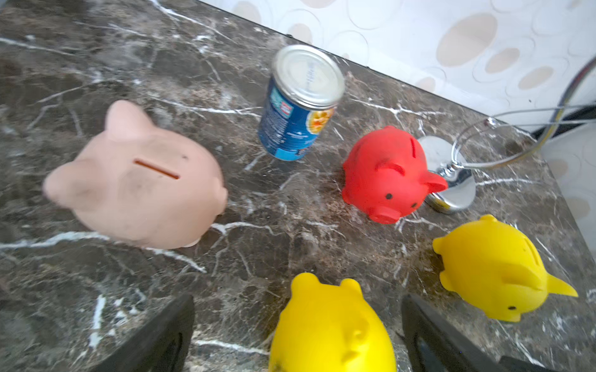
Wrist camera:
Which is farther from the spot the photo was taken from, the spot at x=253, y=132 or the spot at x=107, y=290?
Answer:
The spot at x=253, y=132.
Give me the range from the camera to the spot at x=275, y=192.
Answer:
29.2 centimeters.
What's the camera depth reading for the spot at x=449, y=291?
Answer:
32.4 centimeters.
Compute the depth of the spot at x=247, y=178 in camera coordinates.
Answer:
28.7 centimeters.
